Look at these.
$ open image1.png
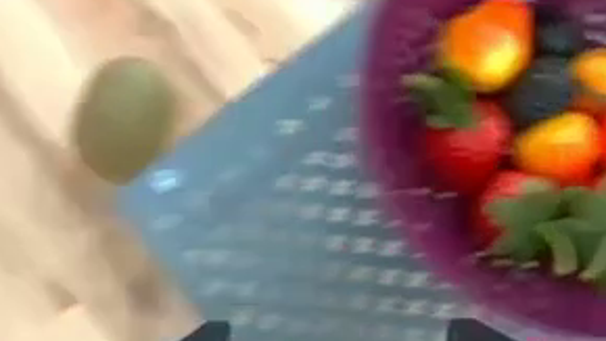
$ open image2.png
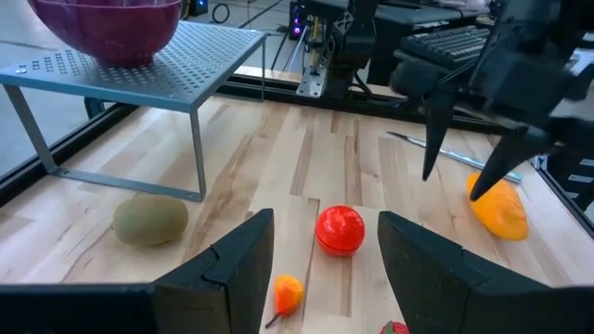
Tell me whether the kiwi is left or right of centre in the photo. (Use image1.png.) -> Left
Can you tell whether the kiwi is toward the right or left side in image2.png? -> Left
